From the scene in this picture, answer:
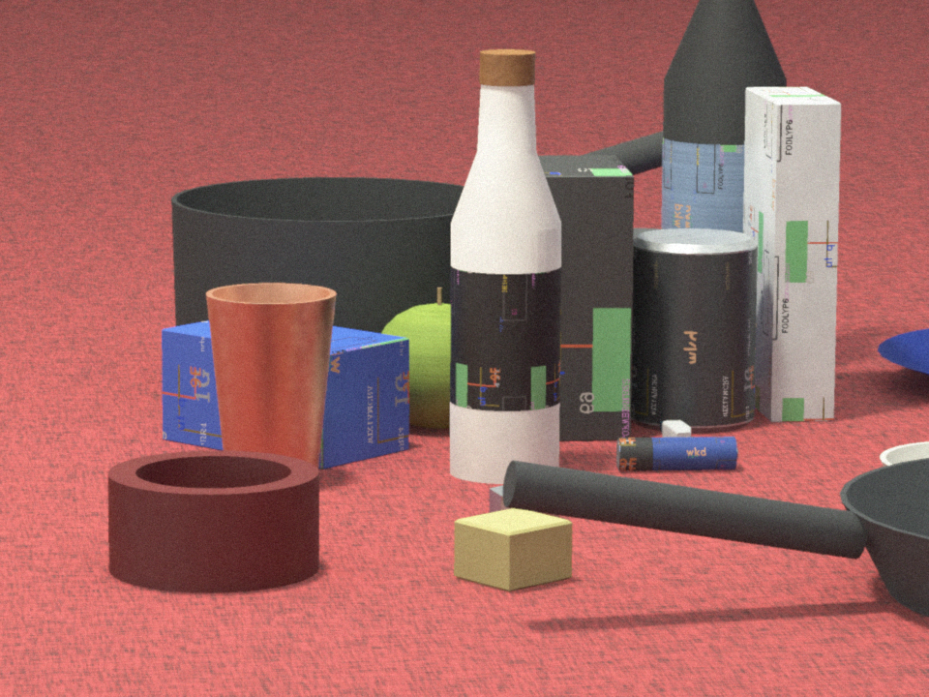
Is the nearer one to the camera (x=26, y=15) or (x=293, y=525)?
(x=293, y=525)

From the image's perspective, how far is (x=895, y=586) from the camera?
1761 millimetres

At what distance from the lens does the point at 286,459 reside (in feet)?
6.089

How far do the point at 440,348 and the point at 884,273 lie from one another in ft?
2.294

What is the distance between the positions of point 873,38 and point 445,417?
2.508m

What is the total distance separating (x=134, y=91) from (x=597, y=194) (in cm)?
187.7

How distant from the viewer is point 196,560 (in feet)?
5.844

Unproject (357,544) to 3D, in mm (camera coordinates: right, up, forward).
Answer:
(-54, -99, 1886)

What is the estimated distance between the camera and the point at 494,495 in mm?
1931

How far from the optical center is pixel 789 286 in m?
2.187

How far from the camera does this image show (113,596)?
1776mm

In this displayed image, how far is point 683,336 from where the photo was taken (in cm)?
215.5

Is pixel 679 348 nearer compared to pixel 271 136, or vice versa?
pixel 679 348

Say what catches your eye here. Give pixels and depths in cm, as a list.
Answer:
- can (694, 329): 215.4 cm

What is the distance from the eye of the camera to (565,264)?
2.125m

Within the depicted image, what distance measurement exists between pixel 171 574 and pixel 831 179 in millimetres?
568

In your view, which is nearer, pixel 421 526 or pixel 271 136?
pixel 421 526

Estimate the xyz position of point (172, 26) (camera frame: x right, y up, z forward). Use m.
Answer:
(-0.363, 0.401, 4.672)
